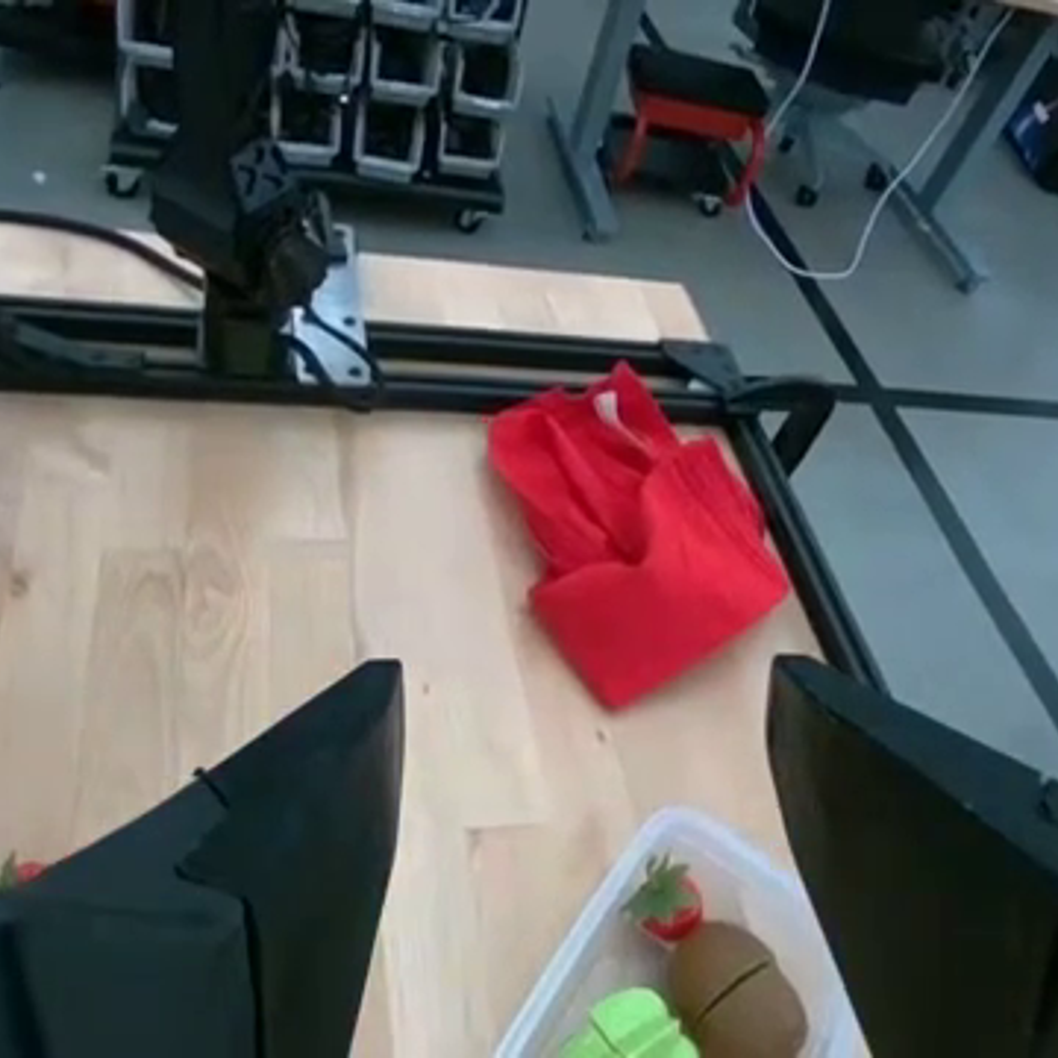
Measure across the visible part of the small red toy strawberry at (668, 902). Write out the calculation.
Physical span ~ 3.5 cm
Edge pixels: (652, 933), (687, 868)
Span in pixels = sqrt((687 - 652)**2 + (933 - 868)**2) = 74 px
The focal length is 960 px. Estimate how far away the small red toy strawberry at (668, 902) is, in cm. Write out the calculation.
Depth = focal length * physical span / span in pixels = 960 * 3.5 / 74 = 45.4 cm
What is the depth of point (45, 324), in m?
0.625
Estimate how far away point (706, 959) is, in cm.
43.0
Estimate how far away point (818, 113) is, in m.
2.951
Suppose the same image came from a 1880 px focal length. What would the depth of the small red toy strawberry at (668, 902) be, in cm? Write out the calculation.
Depth = focal length * physical span / span in pixels = 1880 * 3.5 / 74 = 88.9 cm
